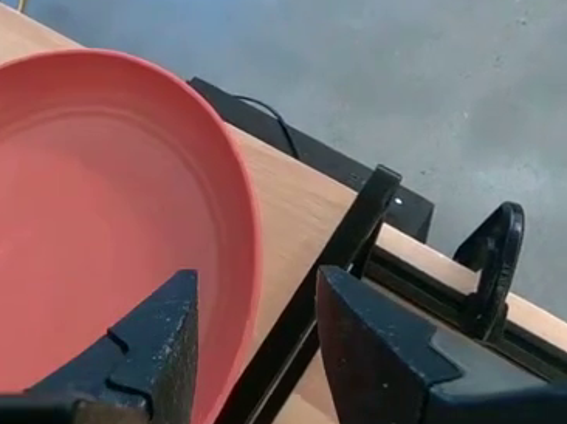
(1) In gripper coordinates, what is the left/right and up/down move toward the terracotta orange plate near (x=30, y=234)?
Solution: Left: 0.091 m; down: 0.035 m
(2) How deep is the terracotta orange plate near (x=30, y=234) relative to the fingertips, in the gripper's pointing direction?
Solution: Approximately 0.109 m
